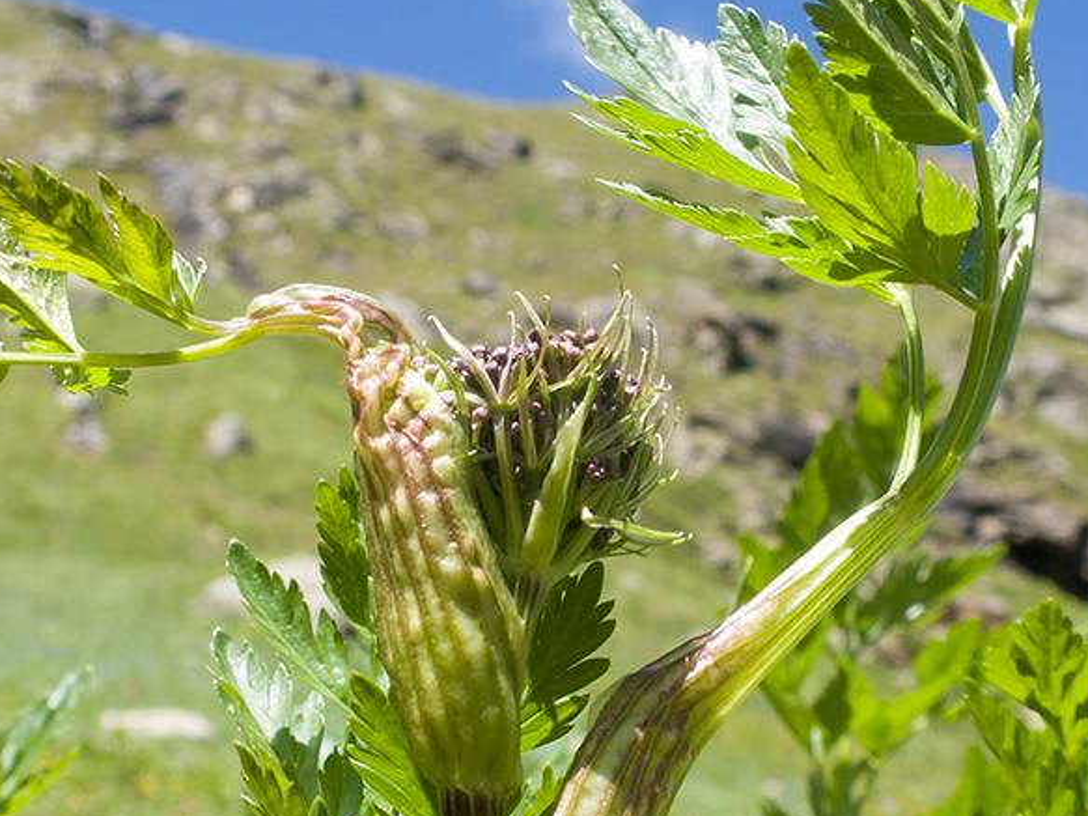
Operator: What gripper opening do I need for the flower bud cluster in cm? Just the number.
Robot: 2.9
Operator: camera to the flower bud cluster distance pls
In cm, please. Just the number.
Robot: 23.1
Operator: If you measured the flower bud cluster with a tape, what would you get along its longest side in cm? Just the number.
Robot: 4.3
